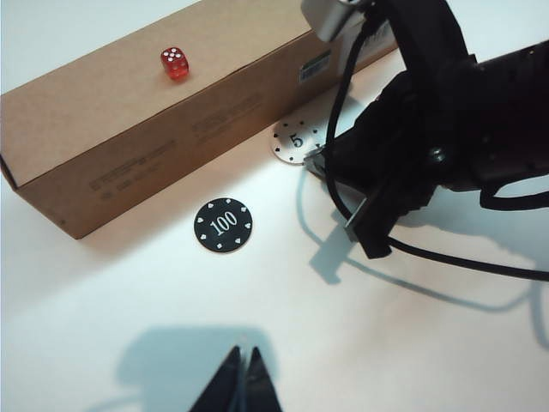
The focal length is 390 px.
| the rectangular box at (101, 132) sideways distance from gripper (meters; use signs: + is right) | -0.088 |
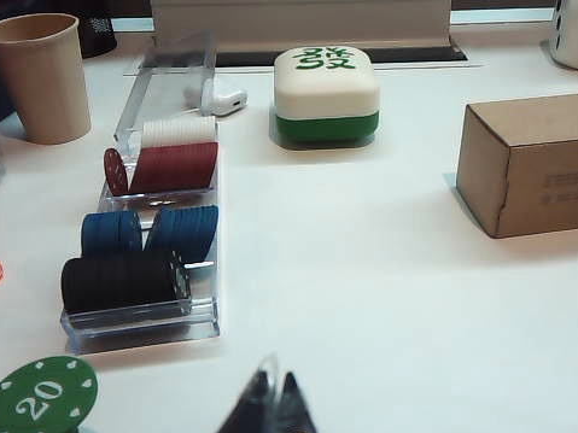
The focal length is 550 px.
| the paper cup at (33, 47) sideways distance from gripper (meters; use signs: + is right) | -0.216 |
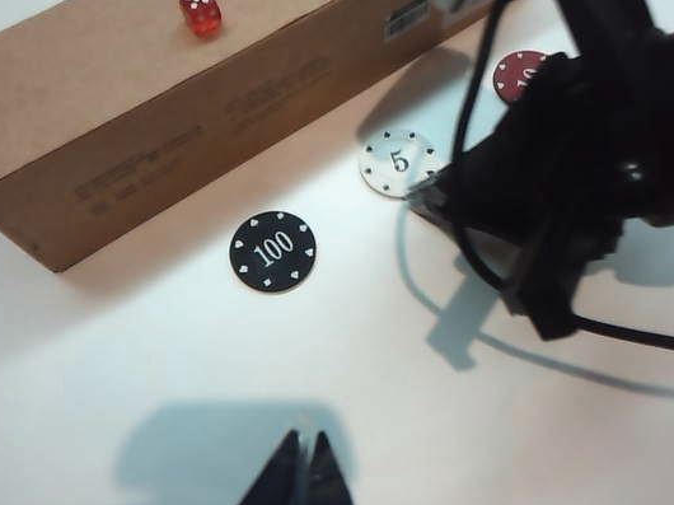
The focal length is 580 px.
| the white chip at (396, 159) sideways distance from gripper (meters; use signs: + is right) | +0.025 |
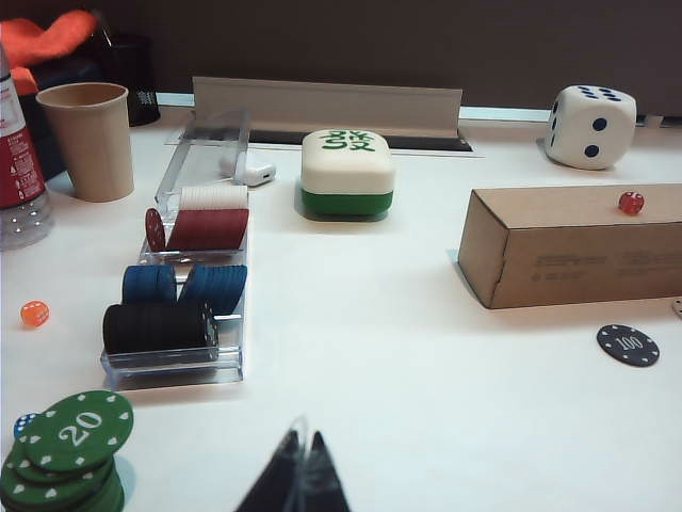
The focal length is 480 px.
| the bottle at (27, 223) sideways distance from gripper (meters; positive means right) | -0.248 |
